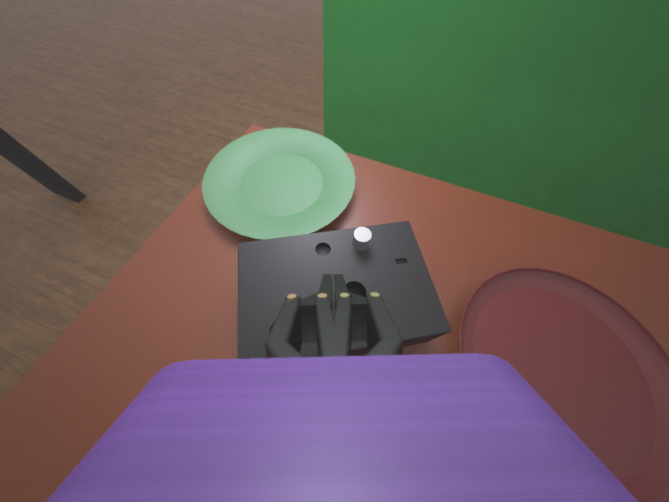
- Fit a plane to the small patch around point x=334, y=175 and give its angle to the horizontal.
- 17 degrees
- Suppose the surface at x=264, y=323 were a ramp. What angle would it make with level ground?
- 0 degrees
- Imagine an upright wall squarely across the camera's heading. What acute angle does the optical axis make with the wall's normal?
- 61 degrees
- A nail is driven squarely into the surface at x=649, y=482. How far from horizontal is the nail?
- 67 degrees
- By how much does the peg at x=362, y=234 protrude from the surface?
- 1.5cm
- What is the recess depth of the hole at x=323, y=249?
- 0.7cm
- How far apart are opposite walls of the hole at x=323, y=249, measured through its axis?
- 1.3cm
